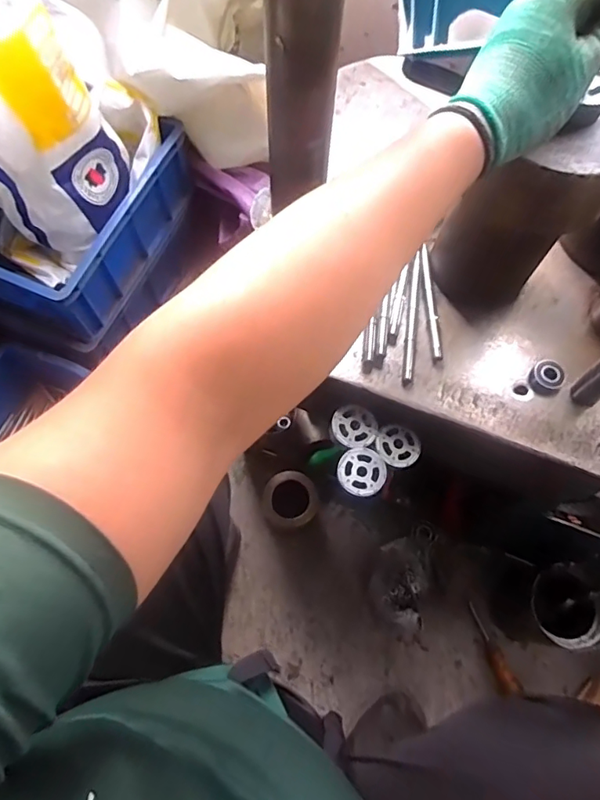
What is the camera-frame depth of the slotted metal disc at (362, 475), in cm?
55.7
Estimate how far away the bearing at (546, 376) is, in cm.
55.6
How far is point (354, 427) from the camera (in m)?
0.571
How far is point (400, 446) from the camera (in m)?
0.570
